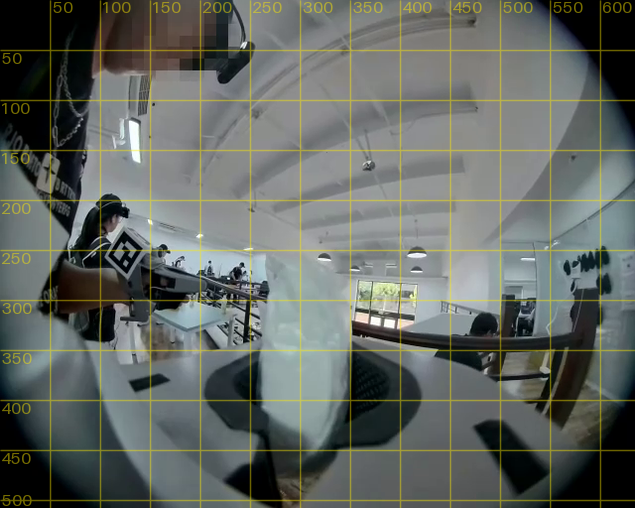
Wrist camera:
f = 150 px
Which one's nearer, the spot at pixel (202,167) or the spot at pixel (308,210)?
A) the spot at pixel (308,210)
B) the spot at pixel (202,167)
B) the spot at pixel (202,167)
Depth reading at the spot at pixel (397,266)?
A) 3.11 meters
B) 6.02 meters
B) 6.02 meters
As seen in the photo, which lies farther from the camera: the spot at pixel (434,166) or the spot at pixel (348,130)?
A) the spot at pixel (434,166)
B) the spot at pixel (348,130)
A) the spot at pixel (434,166)
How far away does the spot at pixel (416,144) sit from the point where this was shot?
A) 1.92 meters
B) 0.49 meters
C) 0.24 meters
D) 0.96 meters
A) 1.92 meters
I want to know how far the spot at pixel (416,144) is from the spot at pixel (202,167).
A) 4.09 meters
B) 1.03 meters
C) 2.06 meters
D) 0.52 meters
A) 4.09 meters
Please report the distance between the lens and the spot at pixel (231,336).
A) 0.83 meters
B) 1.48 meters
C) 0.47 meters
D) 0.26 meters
B) 1.48 meters
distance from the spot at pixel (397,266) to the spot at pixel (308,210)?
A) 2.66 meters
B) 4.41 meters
B) 4.41 meters
